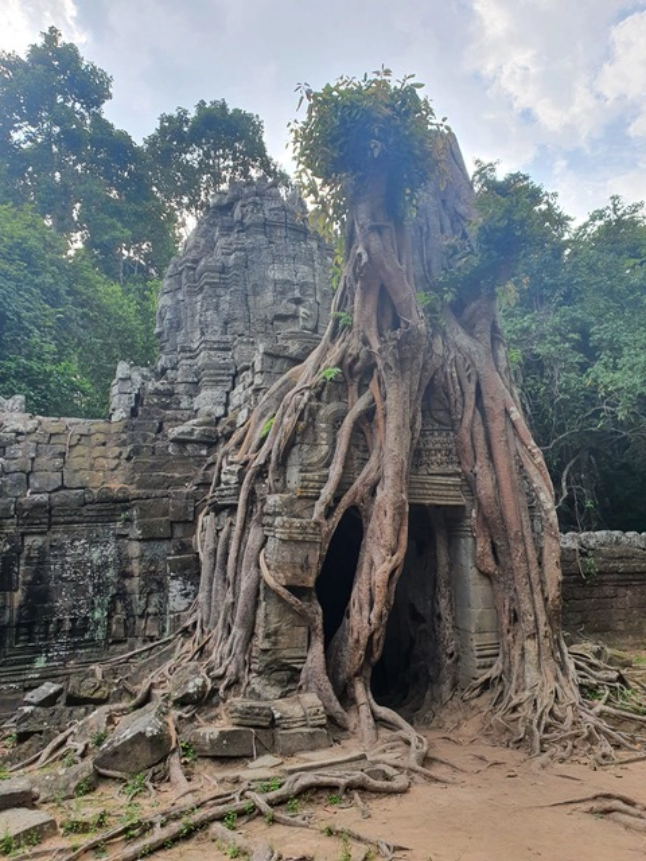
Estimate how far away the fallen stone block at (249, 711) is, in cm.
458.6
